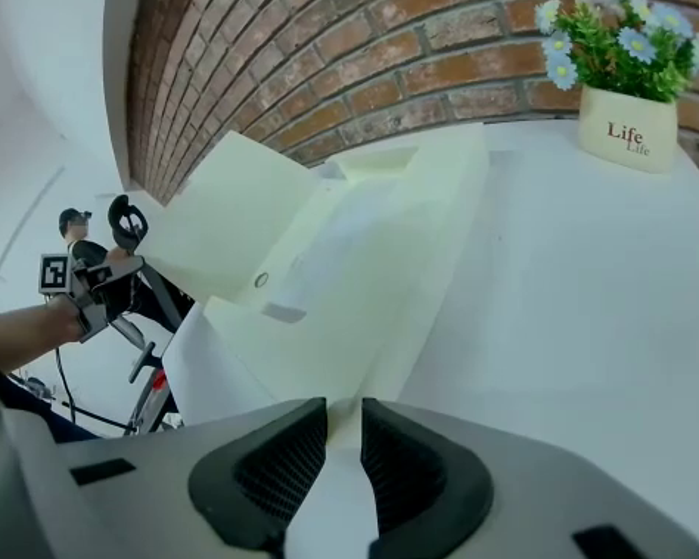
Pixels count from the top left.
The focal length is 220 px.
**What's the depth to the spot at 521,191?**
0.196 m

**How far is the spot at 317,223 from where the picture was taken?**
0.336 m

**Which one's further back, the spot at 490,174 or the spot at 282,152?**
The spot at 282,152

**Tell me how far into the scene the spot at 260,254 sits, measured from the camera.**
0.361 m

